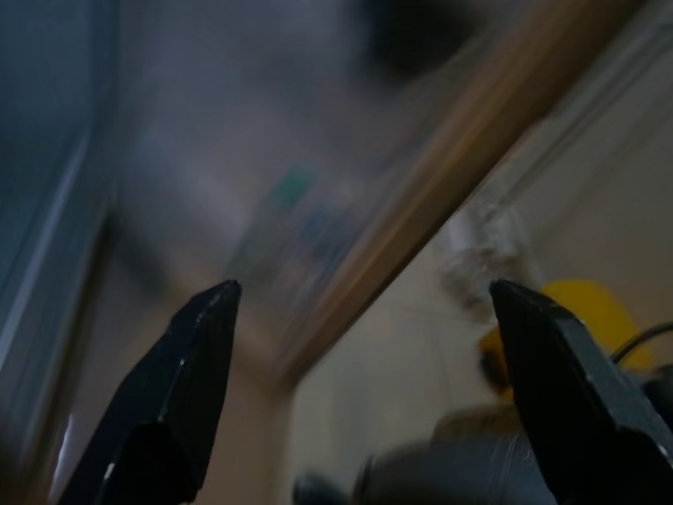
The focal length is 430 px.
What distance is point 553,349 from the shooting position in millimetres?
82

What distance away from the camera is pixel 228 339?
0.341 ft

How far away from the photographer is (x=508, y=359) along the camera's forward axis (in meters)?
0.10

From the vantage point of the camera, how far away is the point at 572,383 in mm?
76

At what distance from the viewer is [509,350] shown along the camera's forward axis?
10.0 centimetres

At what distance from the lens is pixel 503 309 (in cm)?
10.5

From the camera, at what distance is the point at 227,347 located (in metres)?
0.10

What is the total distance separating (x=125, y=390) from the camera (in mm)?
74
